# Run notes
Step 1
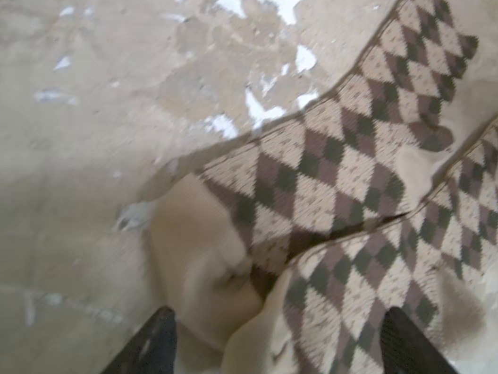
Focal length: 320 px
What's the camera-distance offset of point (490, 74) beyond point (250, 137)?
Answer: Something like 0.101 m.
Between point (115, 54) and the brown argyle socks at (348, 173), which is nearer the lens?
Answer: Point (115, 54).
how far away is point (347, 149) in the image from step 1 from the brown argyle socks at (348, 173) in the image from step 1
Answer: 0.013 m
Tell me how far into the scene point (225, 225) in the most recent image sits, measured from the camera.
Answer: Point (225, 225) in the most recent image sits about 0.131 m away.
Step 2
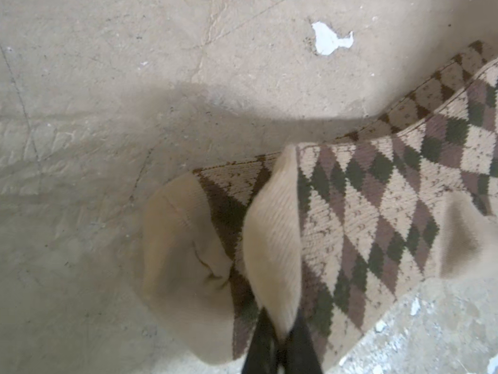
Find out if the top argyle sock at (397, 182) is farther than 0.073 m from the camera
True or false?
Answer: True
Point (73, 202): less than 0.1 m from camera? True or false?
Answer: False
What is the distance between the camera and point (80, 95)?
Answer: 0.145 m from the camera.
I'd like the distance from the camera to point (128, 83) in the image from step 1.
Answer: It's about 0.133 m away.
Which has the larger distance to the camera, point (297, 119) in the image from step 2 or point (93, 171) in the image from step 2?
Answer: Point (297, 119) in the image from step 2, I'd say.
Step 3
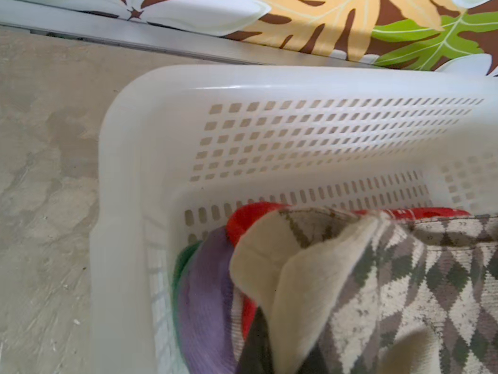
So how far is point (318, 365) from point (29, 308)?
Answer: roughly 0.185 m
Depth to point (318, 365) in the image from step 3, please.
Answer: Point (318, 365) in the image from step 3 sits about 0.075 m away.
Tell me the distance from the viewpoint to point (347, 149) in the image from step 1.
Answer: Maybe 0.173 m.
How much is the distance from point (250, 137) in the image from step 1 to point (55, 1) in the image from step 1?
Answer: roughly 0.092 m
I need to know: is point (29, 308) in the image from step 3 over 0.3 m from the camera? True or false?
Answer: False
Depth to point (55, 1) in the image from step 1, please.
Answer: I'd estimate 0.124 m.
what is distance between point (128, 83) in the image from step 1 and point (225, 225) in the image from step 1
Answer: Best guess: 0.067 m.
